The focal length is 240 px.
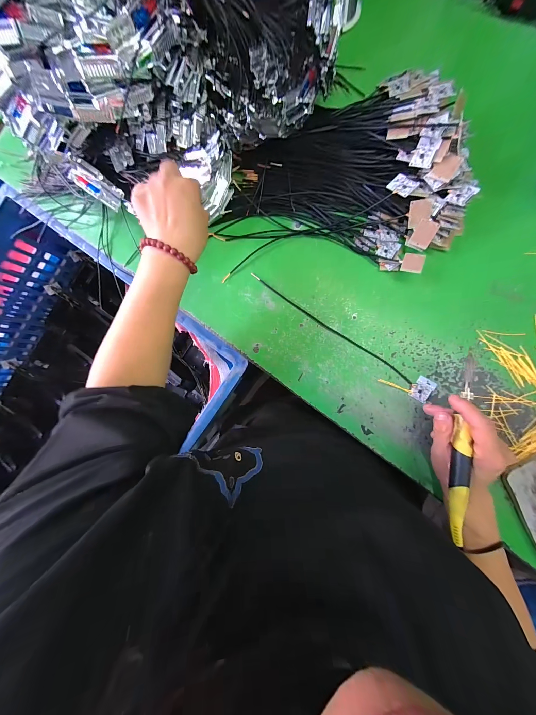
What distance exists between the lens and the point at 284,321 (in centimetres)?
36.7

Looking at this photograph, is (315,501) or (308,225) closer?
(315,501)

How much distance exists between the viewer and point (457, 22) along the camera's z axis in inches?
14.64

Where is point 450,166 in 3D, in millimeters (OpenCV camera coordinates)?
(228, -238, 301)

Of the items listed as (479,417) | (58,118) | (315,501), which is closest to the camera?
(315,501)

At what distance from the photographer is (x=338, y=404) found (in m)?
0.351

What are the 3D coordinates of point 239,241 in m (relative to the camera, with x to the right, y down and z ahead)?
(-0.044, -0.184, 0.382)

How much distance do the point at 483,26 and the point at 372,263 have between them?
0.399 metres

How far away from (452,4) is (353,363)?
568 mm

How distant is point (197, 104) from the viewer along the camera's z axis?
30.8 cm

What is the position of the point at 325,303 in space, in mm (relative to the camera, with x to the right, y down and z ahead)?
(86, -80, 359)

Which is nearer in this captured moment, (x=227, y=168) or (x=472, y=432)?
(x=472, y=432)

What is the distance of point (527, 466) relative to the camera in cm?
30.3

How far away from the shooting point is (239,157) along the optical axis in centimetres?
37.6

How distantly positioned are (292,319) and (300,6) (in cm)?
35.8

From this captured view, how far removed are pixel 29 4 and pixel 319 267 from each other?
1.297 feet

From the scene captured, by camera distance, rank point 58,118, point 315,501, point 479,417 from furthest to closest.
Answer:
point 58,118, point 479,417, point 315,501

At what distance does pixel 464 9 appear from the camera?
0.363 m

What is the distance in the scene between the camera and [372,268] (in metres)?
0.351

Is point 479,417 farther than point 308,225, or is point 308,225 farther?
point 308,225

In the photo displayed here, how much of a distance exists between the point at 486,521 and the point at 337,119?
0.554 metres

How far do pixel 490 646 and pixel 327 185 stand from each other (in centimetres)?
48.6

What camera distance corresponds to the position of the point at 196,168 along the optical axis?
333mm
